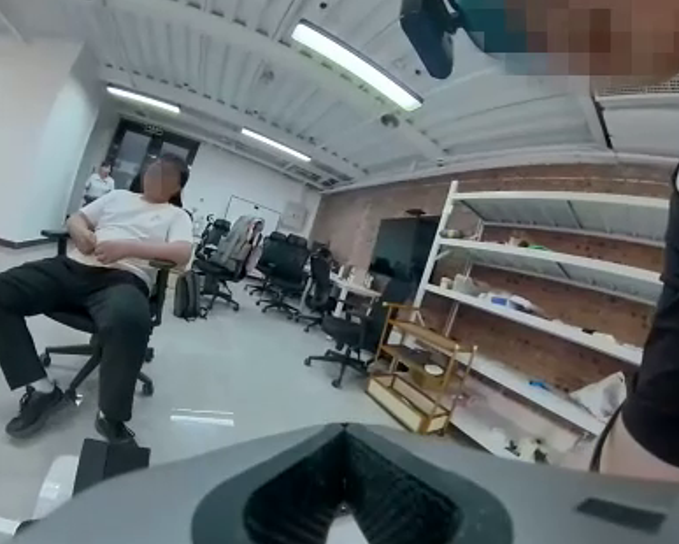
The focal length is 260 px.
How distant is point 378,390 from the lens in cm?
198.6

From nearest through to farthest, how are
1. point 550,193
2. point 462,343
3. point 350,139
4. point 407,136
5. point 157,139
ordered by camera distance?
point 550,193, point 462,343, point 407,136, point 350,139, point 157,139

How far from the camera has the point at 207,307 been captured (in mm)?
2867

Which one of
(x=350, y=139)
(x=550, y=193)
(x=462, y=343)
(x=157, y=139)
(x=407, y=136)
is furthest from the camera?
(x=157, y=139)

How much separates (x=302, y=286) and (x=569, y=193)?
334.2 cm

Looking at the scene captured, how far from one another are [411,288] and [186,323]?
2.134m

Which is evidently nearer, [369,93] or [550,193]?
[550,193]

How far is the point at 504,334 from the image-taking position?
2107mm

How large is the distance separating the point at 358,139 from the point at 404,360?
3.407 m

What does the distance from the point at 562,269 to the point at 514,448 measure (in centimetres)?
131.7

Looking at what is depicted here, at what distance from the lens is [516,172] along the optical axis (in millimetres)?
2401

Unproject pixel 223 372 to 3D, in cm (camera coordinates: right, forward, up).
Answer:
(-81.2, 168.0, -69.4)

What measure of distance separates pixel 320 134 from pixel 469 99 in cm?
251.3

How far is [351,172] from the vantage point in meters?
4.969

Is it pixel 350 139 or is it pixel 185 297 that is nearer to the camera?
pixel 185 297

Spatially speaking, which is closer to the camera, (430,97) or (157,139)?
(430,97)

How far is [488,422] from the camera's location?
172.9 centimetres

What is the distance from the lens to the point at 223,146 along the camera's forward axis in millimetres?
4870

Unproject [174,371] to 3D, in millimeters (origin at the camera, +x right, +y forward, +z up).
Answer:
(-1062, 1469, -618)

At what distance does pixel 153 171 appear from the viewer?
1198mm

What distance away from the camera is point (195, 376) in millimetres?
1512

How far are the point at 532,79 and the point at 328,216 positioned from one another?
14.581 feet

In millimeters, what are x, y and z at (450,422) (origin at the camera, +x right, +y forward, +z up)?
(859, 1765, -1151)
